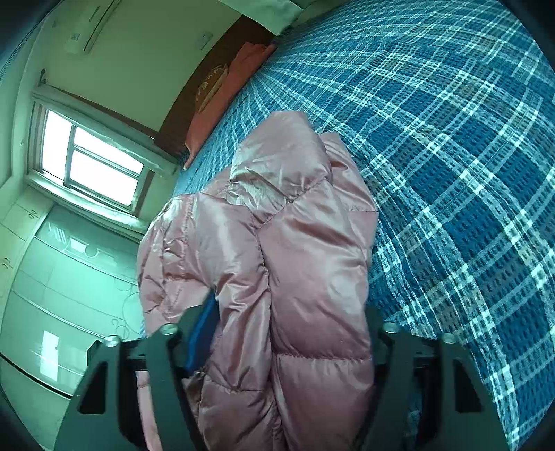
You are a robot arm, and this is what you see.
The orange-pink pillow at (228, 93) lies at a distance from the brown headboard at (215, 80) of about 177 mm.
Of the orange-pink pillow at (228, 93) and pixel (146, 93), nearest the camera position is the orange-pink pillow at (228, 93).
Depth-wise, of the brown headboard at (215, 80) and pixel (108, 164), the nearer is the brown headboard at (215, 80).
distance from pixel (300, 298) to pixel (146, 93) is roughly 2146 mm
